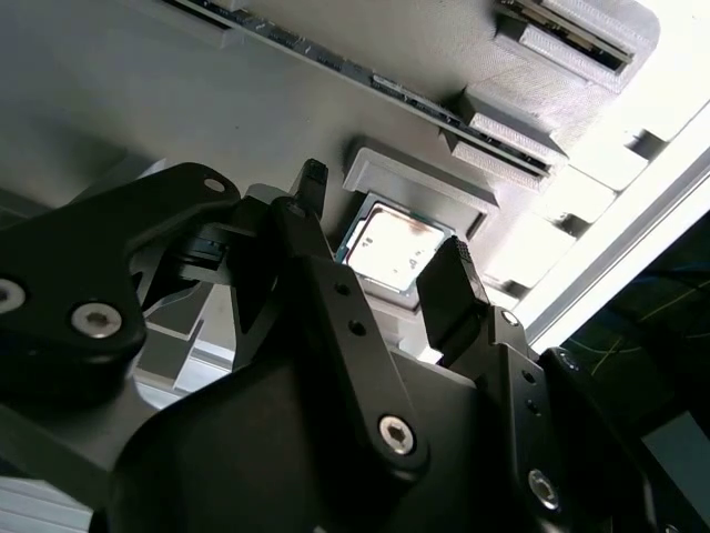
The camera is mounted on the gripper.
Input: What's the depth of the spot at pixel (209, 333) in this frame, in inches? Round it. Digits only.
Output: 9
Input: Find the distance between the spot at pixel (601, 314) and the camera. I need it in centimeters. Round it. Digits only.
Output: 124
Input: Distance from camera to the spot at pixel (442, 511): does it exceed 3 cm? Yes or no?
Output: yes
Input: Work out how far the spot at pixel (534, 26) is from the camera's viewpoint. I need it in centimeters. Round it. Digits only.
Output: 12
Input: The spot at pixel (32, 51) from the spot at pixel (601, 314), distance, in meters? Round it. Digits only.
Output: 1.38
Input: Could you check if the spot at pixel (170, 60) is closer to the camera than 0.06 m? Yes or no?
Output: no
